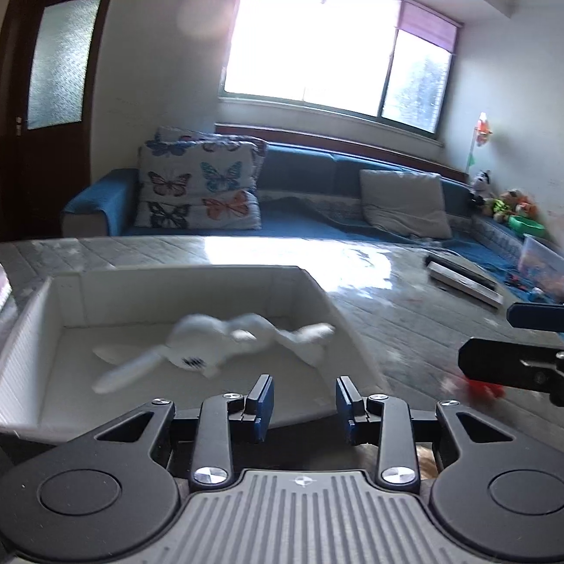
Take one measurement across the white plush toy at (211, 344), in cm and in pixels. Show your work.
Real size ~ 5.4 cm
Edge pixels: (208, 315), (215, 375)
Apparent size = sqrt((215 - 208)**2 + (375 - 315)**2) = 60 px
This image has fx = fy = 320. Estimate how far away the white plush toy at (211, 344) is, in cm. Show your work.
Depth = focal length * real size / apparent size = 320 * 5.4 / 60 = 28.8 cm
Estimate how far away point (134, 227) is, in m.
1.25
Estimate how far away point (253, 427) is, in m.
0.10
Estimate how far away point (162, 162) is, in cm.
130.1
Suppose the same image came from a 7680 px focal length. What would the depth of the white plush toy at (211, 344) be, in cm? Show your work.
Depth = focal length * real size / apparent size = 7680 * 5.4 / 60 = 691.2 cm
